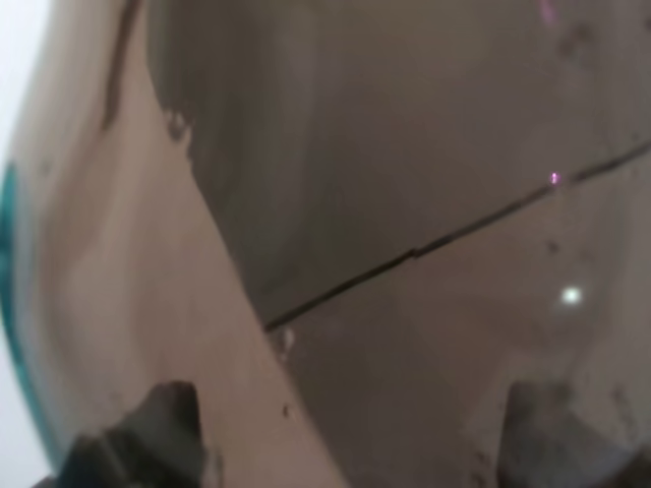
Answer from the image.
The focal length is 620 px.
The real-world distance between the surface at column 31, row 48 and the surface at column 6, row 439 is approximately 185 mm.
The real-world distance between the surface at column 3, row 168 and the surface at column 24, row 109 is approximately 35 mm.
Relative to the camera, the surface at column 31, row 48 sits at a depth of 308 mm.
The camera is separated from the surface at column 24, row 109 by 294 mm.
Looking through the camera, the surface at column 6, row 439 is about 249 mm away.
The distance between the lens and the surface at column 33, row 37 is 311 mm.
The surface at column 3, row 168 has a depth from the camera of 277 mm.
